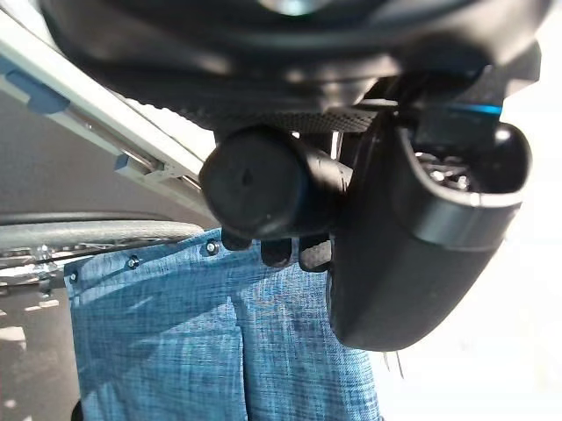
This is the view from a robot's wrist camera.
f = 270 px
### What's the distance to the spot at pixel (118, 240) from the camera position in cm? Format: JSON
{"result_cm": 25.8}

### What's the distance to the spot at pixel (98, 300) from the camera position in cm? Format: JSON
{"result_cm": 28.5}

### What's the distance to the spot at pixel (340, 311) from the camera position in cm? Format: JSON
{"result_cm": 8.3}

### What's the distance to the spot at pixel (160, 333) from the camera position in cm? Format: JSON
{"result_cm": 24.5}

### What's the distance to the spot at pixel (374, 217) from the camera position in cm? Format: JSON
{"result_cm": 6.3}

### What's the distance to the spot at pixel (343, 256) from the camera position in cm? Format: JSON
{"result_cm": 7.9}

